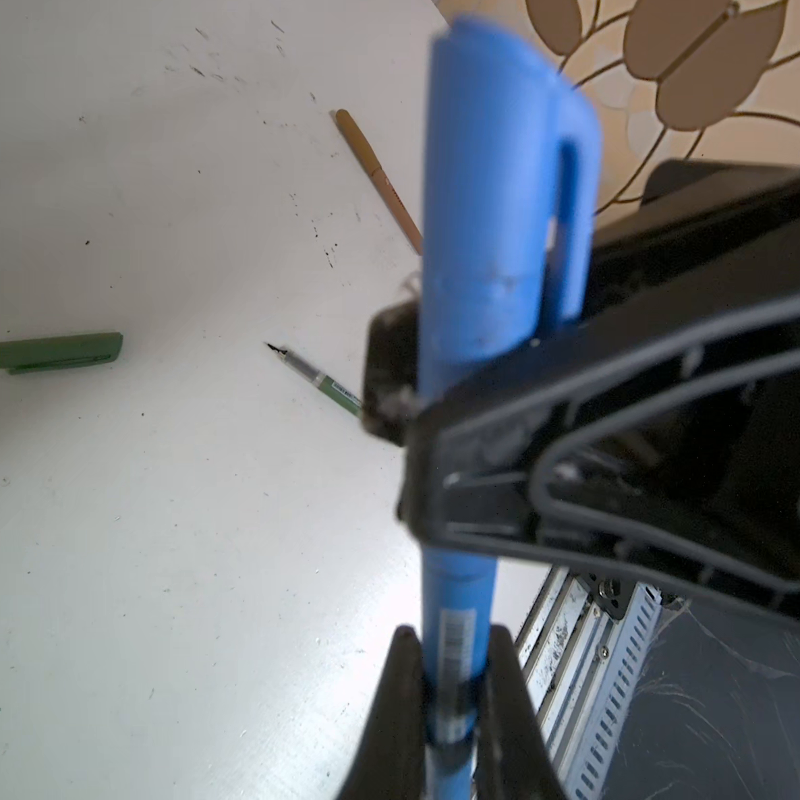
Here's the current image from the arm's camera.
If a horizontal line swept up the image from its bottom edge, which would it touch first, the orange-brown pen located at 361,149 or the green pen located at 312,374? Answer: the green pen
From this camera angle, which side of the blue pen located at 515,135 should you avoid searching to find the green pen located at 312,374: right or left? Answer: right
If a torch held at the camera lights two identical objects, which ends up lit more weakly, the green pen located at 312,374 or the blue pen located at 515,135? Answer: the green pen
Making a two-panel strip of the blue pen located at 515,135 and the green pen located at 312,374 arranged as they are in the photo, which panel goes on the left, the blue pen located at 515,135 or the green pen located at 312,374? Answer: the green pen
